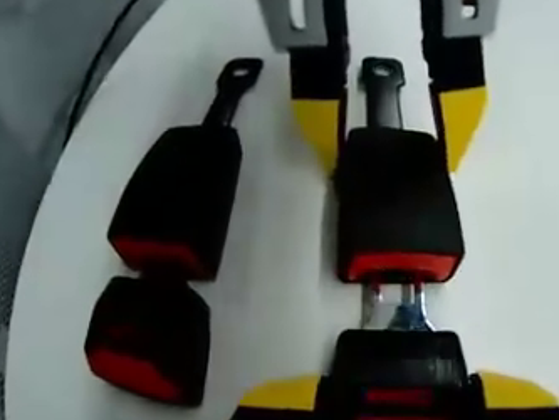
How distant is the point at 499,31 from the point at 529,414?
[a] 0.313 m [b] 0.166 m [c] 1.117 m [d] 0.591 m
a

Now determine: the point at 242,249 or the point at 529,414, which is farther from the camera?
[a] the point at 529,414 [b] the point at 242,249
b

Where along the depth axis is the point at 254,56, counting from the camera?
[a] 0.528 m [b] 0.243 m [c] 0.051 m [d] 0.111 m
b

